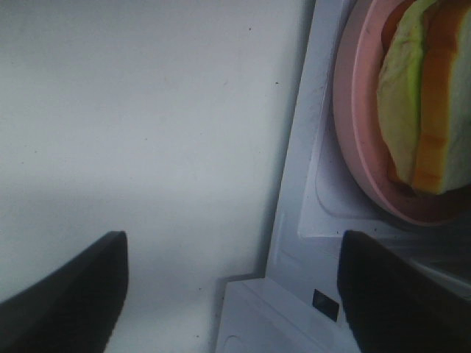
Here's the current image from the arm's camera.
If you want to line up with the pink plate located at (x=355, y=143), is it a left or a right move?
Right.
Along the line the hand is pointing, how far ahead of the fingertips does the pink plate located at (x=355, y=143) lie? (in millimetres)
124 mm.
